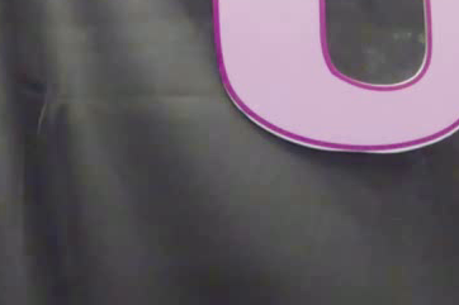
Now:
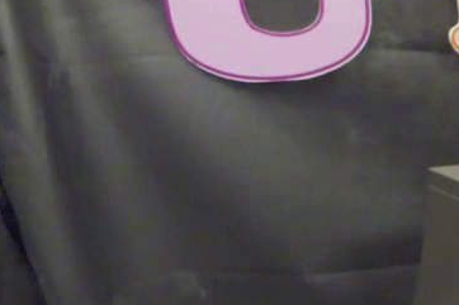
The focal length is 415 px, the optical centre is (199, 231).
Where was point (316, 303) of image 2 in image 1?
out of view
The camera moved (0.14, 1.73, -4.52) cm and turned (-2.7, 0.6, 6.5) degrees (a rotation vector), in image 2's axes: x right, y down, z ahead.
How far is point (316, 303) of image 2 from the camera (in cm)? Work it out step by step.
In image 1: out of view, so can't triangulate
Estimated depth ≈ 43.7 cm
